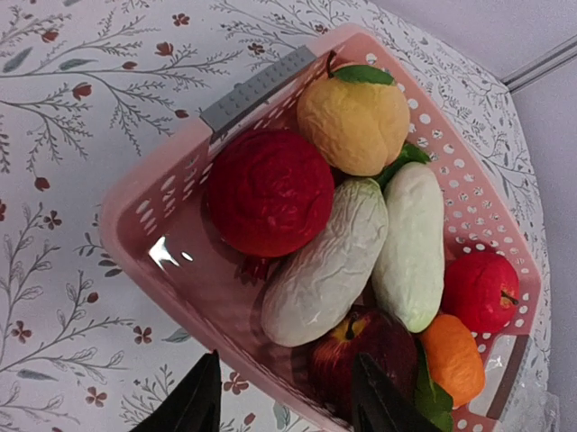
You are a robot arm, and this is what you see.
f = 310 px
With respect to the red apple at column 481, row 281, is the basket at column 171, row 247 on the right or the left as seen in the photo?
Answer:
Left.
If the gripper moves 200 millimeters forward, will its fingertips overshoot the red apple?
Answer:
Yes.
